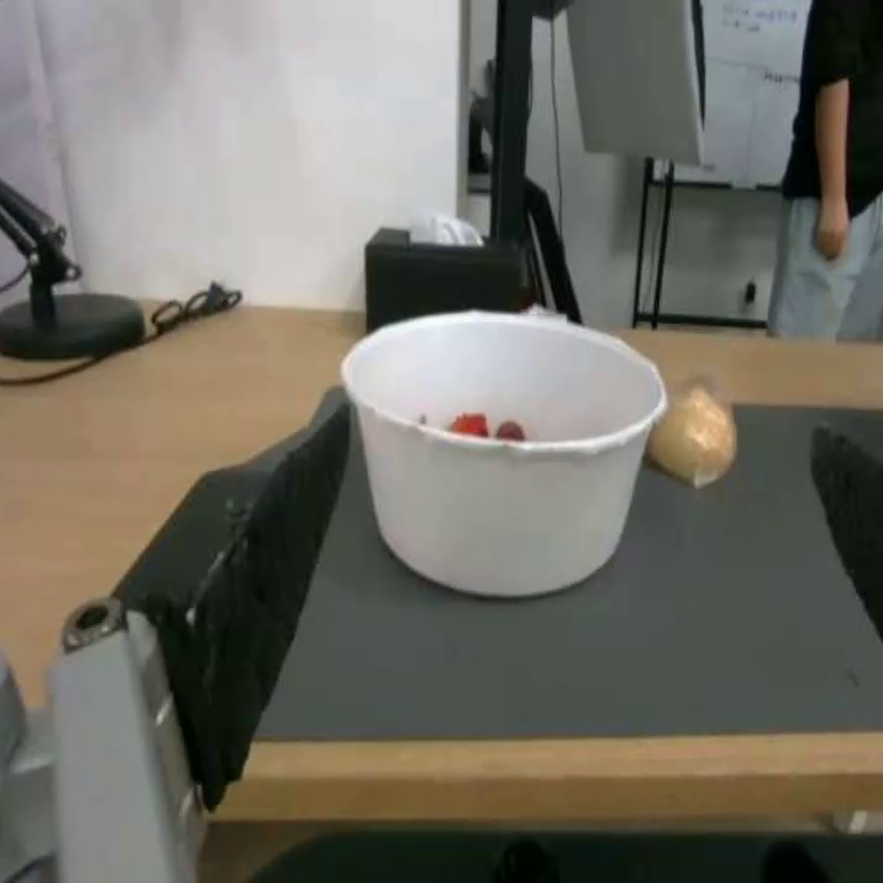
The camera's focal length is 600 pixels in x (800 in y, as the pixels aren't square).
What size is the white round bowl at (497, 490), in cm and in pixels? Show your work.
Physical size ~ 21.9 cm
Edge pixels: (491, 595), (508, 315)
Size in the image = sqrt((508 - 491)**2 + (595 - 315)**2) = 281 px
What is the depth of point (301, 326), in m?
0.82
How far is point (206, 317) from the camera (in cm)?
81.6
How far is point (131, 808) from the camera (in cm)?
5.7
